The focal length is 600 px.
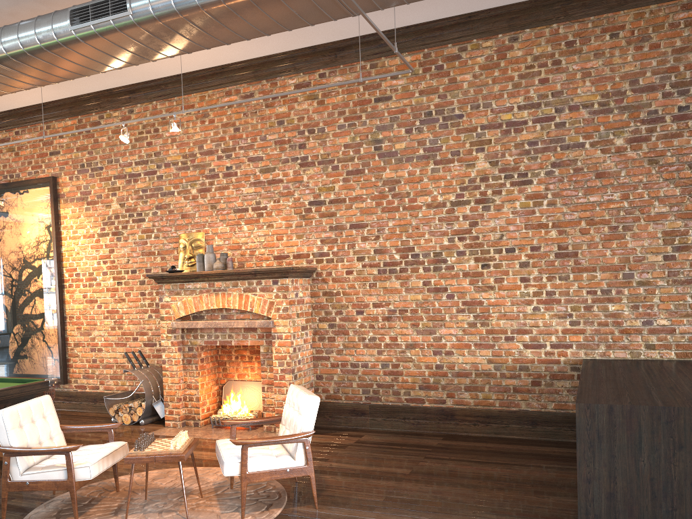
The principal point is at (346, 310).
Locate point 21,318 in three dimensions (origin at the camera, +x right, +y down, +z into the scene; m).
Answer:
(-4.86, 0.12, 8.99)

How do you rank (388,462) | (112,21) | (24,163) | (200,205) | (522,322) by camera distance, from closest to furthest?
(112,21) < (388,462) < (522,322) < (200,205) < (24,163)

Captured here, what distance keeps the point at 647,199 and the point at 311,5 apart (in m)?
3.63

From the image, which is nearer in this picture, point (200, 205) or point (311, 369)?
point (311, 369)

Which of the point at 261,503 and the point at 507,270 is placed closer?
the point at 261,503

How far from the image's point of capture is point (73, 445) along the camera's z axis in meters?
4.29

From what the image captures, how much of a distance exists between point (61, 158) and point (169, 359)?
3.59 m

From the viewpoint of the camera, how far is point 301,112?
23.3 feet

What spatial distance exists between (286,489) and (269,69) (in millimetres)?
4904

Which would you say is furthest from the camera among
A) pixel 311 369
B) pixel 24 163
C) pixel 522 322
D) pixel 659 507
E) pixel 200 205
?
pixel 24 163

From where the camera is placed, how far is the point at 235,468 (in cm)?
431

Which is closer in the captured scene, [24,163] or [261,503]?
[261,503]

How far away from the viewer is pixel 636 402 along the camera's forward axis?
12.6ft

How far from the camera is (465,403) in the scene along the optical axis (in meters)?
6.51

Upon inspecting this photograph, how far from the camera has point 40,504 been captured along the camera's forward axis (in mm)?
4804

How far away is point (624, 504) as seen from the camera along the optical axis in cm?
379

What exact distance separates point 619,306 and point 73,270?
7.16m

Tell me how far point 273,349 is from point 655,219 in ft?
13.6

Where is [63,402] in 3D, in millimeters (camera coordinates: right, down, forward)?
(-4145, 1344, 8783)

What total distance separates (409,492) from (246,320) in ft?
9.77

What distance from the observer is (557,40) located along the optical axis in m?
5.98

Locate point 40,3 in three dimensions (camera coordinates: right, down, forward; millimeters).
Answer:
(-2846, -2863, 5590)

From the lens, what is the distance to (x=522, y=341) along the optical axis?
20.5 ft
